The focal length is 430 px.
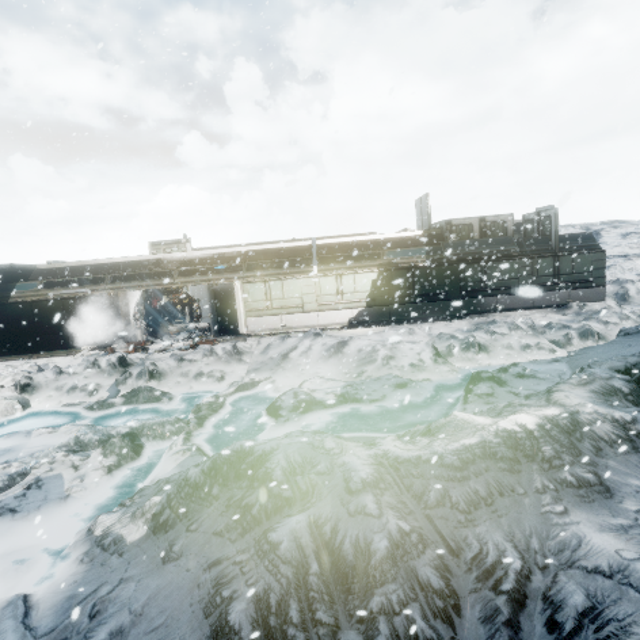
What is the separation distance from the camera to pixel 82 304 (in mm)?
21968

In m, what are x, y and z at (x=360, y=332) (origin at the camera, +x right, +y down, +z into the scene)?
(1.94, 0.64, 21.08)

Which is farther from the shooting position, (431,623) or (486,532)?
(486,532)

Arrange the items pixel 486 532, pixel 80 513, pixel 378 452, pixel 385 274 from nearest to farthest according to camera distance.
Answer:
pixel 486 532
pixel 378 452
pixel 80 513
pixel 385 274

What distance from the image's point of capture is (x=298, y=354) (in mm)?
18197

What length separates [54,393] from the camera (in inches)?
669

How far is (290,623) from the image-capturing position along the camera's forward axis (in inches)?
193

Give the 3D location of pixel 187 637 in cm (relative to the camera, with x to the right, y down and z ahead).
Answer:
(-158, 381, 517)

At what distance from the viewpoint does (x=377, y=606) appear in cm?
495

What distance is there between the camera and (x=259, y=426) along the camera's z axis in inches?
513

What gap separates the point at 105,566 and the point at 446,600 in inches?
207

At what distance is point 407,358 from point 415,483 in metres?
10.3

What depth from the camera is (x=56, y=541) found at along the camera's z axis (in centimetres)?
802

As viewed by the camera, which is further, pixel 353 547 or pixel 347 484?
pixel 347 484

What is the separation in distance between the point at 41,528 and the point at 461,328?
17.3 m

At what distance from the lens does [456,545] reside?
5.72m

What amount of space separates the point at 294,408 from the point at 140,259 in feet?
52.9

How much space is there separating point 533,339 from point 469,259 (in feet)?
18.2

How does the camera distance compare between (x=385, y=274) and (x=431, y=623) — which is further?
(x=385, y=274)

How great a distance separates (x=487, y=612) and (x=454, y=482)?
1.80 metres

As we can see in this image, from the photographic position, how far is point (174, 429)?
1233 centimetres

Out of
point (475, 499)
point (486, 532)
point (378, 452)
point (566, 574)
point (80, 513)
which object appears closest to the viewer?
point (566, 574)

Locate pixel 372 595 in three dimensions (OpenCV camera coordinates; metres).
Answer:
(0.61, 3.25, 5.09)
